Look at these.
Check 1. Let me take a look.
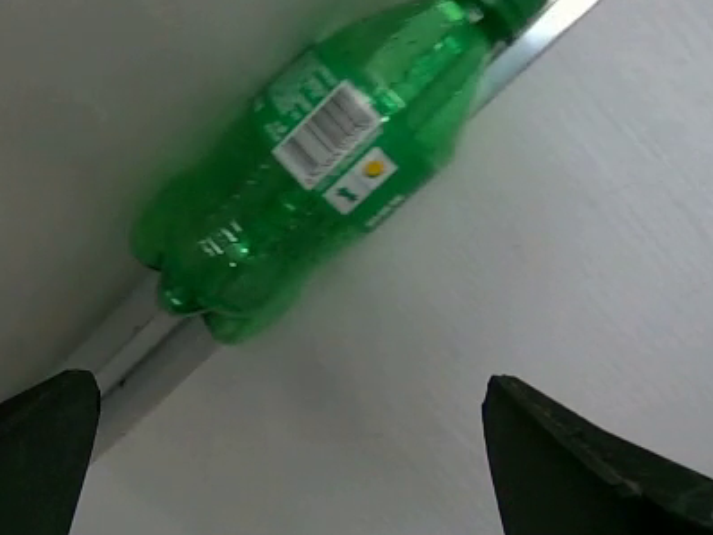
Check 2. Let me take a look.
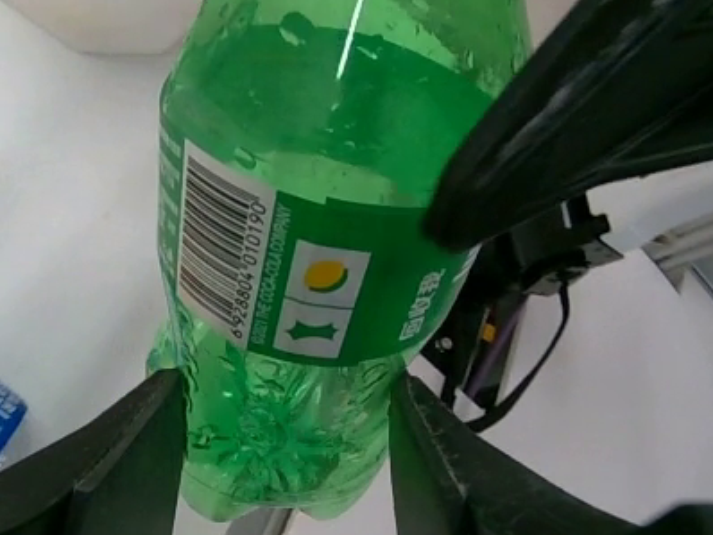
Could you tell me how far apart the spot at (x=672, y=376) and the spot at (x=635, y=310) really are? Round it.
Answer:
approx 0.08 meters
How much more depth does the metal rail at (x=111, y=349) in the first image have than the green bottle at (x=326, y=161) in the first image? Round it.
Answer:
The metal rail at (x=111, y=349) in the first image sits 0.07 meters further back.
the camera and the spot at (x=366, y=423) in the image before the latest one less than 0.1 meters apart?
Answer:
no
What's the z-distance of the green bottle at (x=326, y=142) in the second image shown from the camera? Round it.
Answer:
Maybe 0.11 meters.
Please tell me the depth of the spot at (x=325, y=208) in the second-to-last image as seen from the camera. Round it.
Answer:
That's 0.23 meters.
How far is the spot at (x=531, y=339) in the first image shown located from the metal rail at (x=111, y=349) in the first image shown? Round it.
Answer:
About 0.17 meters.
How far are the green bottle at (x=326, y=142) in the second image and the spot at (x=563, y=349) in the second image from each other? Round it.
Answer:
About 0.59 meters.
